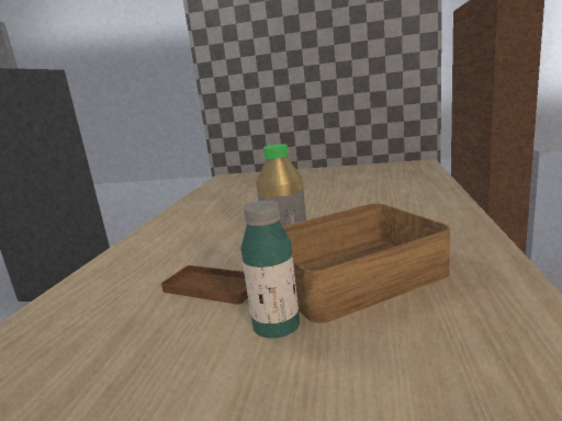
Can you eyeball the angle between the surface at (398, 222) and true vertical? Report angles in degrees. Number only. 0
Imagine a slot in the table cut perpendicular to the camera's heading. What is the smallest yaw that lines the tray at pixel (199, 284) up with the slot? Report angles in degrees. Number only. 26
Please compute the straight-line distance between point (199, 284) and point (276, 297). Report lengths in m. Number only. 0.154
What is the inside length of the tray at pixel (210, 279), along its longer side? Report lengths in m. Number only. 0.104
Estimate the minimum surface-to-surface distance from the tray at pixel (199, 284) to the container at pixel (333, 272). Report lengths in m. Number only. 0.006
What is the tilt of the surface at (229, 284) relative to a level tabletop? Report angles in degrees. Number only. 0
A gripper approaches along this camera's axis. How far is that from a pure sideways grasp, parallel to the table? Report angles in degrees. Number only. 17
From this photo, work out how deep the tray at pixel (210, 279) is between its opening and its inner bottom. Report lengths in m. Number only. 0.008
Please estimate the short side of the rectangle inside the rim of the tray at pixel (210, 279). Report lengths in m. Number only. 0.048
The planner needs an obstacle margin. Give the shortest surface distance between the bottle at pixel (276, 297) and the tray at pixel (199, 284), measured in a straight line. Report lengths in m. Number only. 0.035
